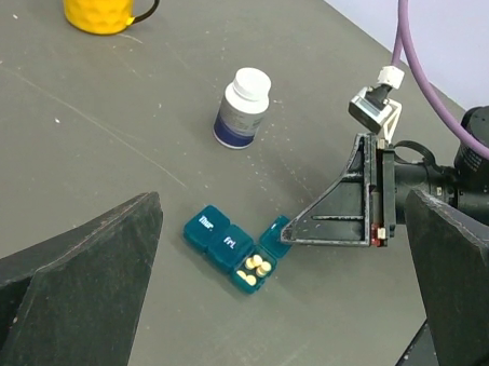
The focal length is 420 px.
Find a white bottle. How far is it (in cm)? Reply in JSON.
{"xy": [245, 98], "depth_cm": 45.2}
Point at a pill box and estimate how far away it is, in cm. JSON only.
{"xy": [247, 260], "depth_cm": 39.2}
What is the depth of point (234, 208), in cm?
44.3
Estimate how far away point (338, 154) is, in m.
0.56
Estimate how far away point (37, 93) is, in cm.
45.7
